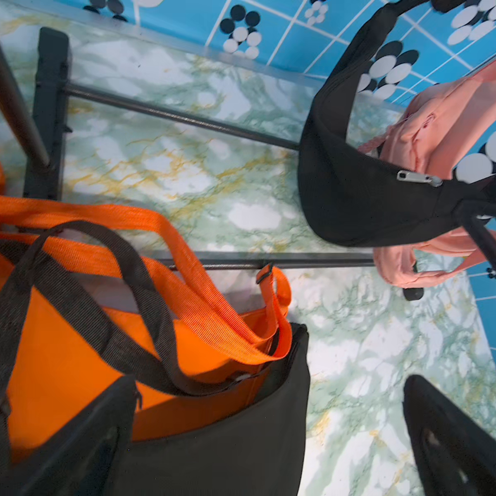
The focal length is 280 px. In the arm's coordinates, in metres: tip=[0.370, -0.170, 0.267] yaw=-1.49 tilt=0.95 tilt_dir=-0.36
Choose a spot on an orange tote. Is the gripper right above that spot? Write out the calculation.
Orange tote: at (48, 344)
Spot straight below the gripper: (154, 361)
Offset right in the picture ≈ -0.082 m
Offset up in the picture ≈ 0.014 m
Picture right, in the arm's axes = (cos(yaw), sin(yaw)) = (cos(-1.49), sin(-1.49)) = (0.081, -0.997)
Picture up, in the arm's axes = (-sin(yaw), cos(yaw)) = (0.997, 0.081)
Move = offset right × picture right + offset up × picture up = -0.082 × (0.081, -0.997) + 0.014 × (0.997, 0.081) = (0.007, 0.083) m
New position = tip + move = (0.370, -0.170) + (0.007, 0.083) = (0.377, -0.087) m
Length of the move = √(0.007² + 0.083²) = 0.083 m
Lined up (within 0.02 m)? 0.083 ≥ 0.02, so no
